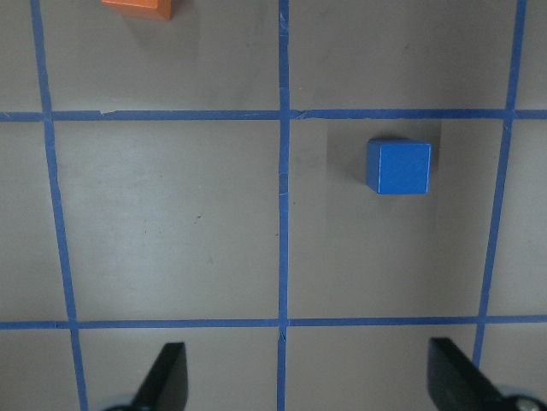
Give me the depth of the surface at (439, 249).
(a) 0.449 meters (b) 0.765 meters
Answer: (a)
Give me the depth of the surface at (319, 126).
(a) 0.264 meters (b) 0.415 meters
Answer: (b)
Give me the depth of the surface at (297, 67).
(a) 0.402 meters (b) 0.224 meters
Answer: (a)
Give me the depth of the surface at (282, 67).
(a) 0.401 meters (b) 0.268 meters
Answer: (a)
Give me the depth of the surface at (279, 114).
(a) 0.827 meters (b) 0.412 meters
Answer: (b)
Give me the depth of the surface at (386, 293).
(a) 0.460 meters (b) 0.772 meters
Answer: (a)
